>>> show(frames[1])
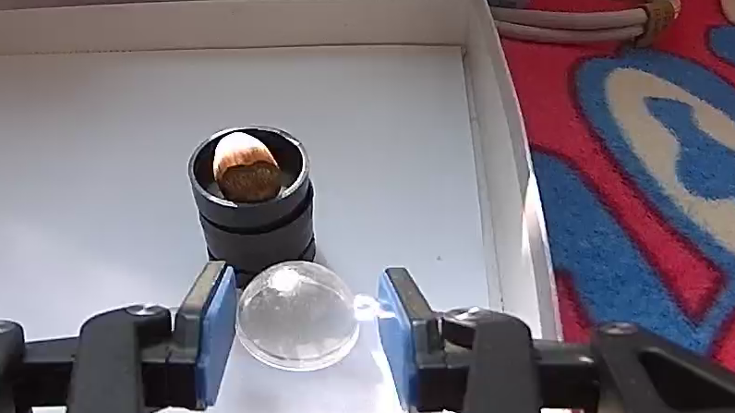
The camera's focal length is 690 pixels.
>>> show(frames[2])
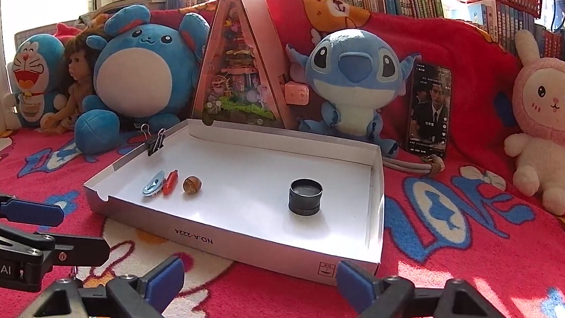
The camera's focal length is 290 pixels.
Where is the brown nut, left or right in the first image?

left

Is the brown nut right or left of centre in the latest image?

left

